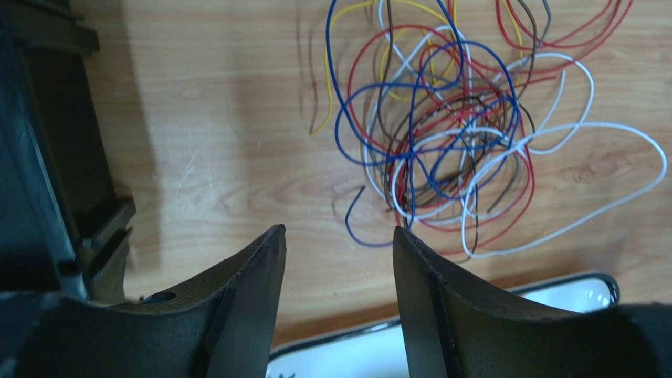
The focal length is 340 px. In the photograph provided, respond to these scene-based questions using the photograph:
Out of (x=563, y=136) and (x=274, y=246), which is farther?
(x=563, y=136)

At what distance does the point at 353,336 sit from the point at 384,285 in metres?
0.04

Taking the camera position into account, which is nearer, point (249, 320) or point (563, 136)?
point (249, 320)

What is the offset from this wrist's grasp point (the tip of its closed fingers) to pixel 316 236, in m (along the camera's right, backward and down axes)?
(-0.017, -0.092, 0.012)

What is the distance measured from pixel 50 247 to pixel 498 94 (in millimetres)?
267

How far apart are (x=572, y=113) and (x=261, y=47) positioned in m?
0.24

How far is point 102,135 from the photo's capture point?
0.19m

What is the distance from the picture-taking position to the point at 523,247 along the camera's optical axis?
29.4 cm

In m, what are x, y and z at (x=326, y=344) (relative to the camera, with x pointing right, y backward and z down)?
(-0.010, -0.253, 0.113)

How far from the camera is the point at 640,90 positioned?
27.5cm

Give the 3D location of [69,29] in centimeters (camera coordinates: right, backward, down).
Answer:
(-11.2, -14.0, -6.8)

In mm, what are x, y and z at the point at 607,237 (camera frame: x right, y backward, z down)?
(250, -317, 42)

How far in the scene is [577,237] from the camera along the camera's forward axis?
30.7cm

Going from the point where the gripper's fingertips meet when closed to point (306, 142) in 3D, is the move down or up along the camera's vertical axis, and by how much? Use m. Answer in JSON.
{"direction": "up", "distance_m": 0.051}

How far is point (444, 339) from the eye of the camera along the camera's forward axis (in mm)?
76

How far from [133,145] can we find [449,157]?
0.21 meters

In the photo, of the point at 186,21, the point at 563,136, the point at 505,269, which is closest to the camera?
the point at 186,21

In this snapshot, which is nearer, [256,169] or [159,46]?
[159,46]

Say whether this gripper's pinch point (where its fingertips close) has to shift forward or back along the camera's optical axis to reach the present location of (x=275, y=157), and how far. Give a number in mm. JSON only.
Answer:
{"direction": "forward", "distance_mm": 68}

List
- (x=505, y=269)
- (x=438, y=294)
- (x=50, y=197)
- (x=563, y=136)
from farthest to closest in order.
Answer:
(x=505, y=269) → (x=563, y=136) → (x=50, y=197) → (x=438, y=294)

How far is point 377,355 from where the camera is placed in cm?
28.6

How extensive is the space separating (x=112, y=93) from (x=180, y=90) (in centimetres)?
3.5

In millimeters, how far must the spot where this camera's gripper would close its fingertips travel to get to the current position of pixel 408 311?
47

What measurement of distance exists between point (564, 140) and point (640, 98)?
0.254 ft

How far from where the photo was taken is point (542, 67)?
0.25m

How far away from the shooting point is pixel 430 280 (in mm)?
89

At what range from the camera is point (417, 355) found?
102 millimetres
